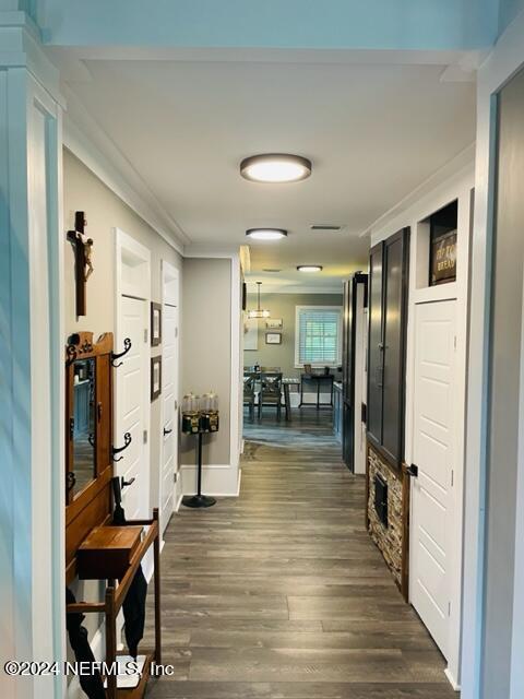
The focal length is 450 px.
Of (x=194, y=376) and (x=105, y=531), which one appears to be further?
(x=194, y=376)

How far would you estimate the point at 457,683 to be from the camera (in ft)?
7.32

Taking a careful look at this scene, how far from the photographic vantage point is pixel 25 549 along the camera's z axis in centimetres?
110

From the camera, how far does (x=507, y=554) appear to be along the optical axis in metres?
1.05

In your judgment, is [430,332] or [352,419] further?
[352,419]

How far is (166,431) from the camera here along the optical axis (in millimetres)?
4016

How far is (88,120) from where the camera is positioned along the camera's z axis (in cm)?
171

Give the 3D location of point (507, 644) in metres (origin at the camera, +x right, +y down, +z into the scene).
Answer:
(0.56, 0.67, 1.04)

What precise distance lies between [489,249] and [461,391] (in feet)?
3.98

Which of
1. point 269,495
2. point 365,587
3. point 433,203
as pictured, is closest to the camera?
point 433,203

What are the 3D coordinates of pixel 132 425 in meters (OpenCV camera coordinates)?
(-0.81, 0.47, 2.84)

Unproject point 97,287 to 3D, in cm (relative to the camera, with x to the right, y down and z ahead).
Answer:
(-76, -29, 210)

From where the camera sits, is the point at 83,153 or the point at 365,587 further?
the point at 365,587

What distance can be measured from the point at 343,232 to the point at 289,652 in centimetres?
297

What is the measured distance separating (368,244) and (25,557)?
3906 mm

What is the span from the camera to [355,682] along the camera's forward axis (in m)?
2.26

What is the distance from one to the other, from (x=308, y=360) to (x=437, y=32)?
9379 mm

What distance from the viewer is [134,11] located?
3.63 ft

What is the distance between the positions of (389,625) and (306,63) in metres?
2.91

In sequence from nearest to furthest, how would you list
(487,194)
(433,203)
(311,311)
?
(487,194)
(433,203)
(311,311)

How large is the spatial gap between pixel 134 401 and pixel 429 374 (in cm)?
182

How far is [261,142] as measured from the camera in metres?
1.88

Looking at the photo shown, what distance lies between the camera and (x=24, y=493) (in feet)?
3.60
